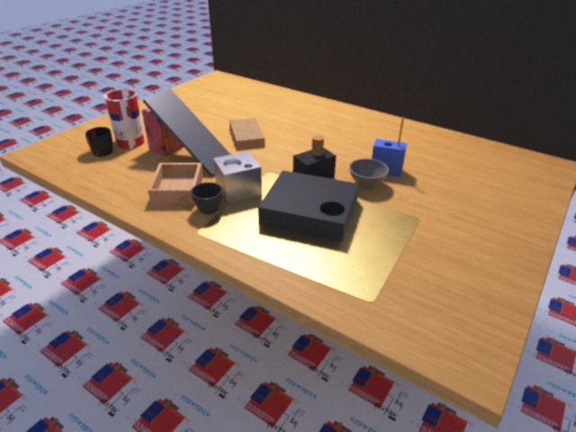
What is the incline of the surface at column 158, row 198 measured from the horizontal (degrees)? 90 degrees.
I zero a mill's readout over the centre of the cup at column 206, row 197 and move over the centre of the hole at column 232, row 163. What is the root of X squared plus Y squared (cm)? 8.4cm.
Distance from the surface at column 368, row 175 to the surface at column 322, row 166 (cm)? 11.5cm.
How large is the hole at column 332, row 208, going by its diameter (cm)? 4.9cm.
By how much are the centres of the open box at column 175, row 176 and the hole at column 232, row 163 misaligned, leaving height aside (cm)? 12.8cm.
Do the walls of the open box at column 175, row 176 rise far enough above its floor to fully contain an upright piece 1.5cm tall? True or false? True.
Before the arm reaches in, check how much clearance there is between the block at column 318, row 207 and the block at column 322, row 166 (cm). 1.4cm.
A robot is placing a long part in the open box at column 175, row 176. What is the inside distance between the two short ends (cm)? 10.4cm.
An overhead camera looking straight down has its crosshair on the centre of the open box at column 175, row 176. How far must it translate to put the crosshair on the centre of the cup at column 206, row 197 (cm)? 11.0cm.
